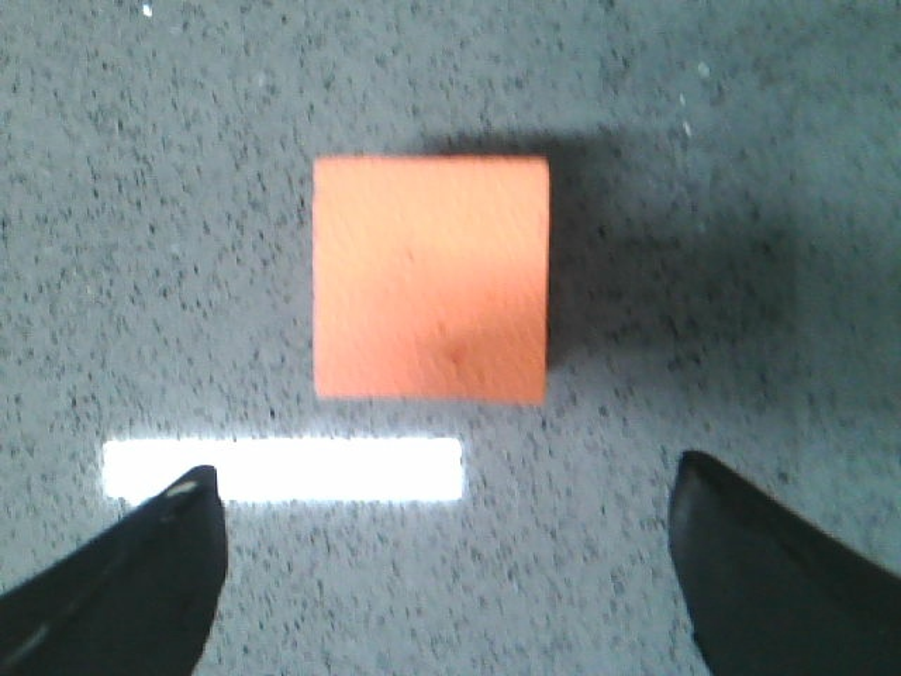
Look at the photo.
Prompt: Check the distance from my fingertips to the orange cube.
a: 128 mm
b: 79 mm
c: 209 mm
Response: b

